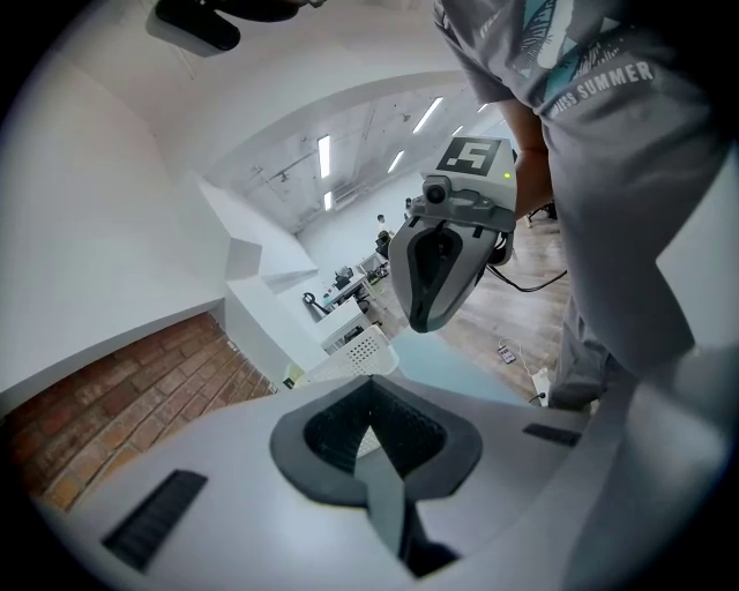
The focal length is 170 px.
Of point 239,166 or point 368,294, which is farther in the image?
point 368,294

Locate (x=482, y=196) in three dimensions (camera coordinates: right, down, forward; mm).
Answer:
(100, -88, 128)

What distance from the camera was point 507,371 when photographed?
3.201 feet

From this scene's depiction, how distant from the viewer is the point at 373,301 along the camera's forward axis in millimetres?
4152

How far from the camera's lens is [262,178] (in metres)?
2.283

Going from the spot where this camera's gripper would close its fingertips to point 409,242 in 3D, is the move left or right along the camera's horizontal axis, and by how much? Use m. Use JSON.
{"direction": "right", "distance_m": 0.028}

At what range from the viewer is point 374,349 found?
1.887 feet

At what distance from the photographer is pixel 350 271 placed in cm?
465.3

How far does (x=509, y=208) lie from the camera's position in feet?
0.389

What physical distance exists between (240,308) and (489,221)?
983 millimetres

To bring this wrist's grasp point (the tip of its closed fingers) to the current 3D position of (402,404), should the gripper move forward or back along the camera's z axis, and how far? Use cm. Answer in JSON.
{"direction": "back", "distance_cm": 3.5}

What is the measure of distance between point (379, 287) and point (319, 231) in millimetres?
2432

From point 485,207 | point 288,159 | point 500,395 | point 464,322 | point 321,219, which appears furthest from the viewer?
point 321,219

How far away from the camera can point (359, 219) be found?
16.074 ft

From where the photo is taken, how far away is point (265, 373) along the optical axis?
83.2 centimetres

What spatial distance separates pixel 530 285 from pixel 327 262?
4.614 metres

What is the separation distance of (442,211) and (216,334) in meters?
1.022

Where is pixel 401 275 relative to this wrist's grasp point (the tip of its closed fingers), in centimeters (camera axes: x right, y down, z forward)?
(1.8, -6.9, 3.1)

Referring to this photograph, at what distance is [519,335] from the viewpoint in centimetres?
112.4

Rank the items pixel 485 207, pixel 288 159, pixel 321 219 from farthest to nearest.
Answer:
1. pixel 321 219
2. pixel 288 159
3. pixel 485 207

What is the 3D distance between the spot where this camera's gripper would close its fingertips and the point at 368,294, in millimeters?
4134

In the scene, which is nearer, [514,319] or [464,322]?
[514,319]

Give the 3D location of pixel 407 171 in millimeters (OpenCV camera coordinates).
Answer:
(1299, -4330, 5317)

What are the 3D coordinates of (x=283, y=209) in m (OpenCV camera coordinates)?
(-2.041, -2.009, 3.635)

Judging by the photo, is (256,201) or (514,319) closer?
(514,319)

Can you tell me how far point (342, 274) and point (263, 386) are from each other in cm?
408.6

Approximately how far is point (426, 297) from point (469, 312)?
1.973 metres
